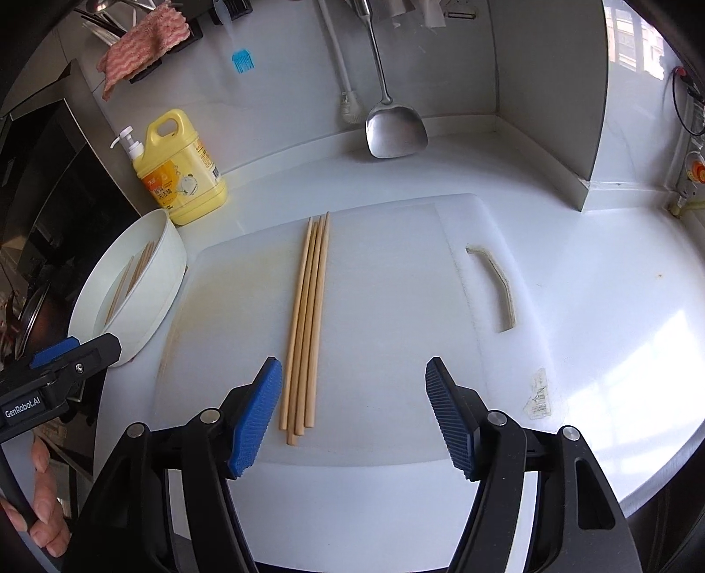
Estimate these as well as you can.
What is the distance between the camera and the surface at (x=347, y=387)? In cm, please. 19.8
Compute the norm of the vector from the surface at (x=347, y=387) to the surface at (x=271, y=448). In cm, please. 7.8
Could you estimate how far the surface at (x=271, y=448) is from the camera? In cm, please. 18.1
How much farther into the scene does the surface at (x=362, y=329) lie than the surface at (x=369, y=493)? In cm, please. 7.2
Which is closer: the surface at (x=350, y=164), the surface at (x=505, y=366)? surface at (x=505, y=366)
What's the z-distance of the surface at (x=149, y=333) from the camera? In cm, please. 28.7
